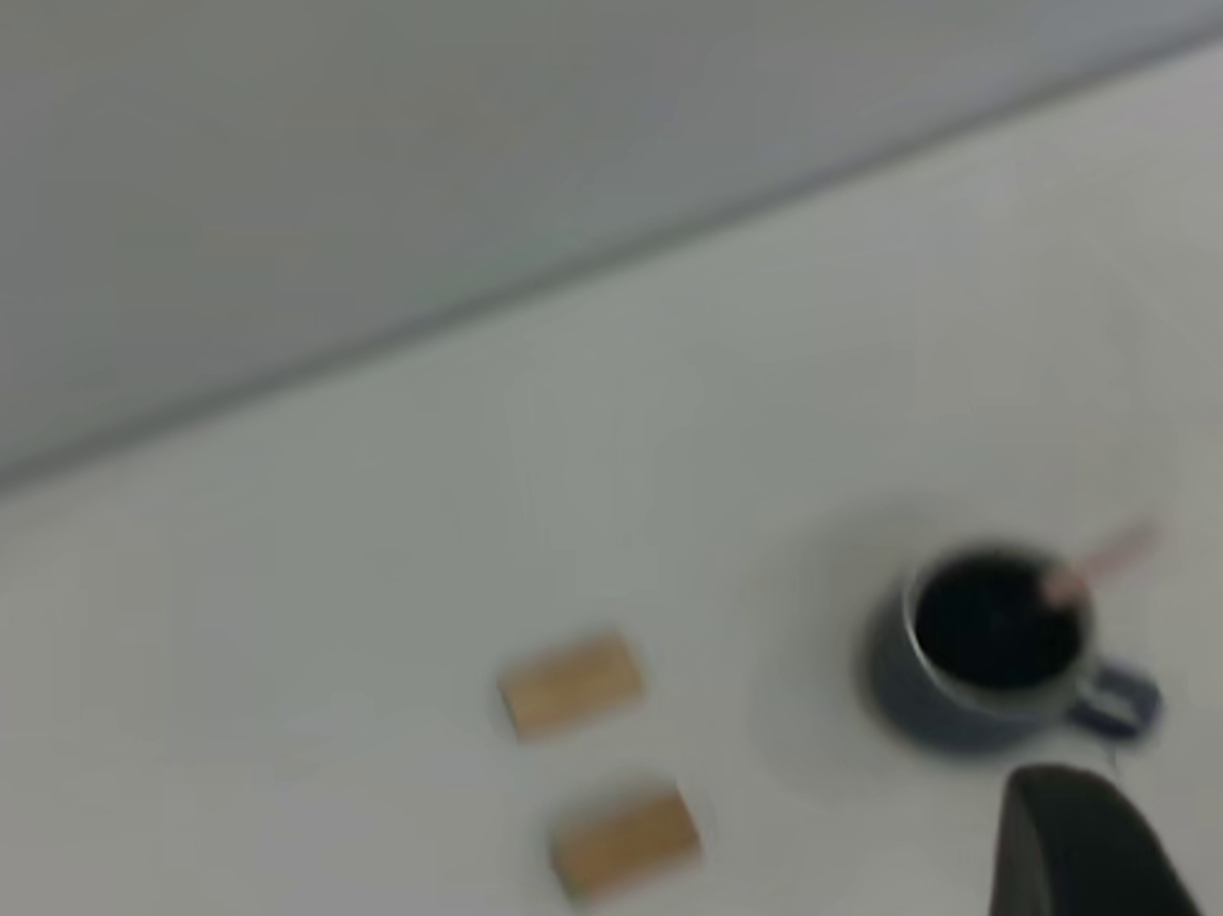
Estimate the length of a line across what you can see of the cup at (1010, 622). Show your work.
Actual size ≈ 8.6 cm
Opposite edges: (1005, 543), (1019, 740)
Apparent size = √((1019 - 1005)² + (740 - 543)²) = 197 px
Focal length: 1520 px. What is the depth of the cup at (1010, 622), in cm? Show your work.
Distance from the camera = focal length × actual size / apparent size = 1520 × 8.6 / 197 = 66.4 cm
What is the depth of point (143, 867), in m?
0.681
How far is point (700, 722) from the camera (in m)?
0.702
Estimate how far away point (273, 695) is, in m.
0.709
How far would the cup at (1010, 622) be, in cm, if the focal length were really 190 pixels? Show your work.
Distance from the camera = focal length × actual size / apparent size = 190 × 8.6 / 197 = 8.3 cm
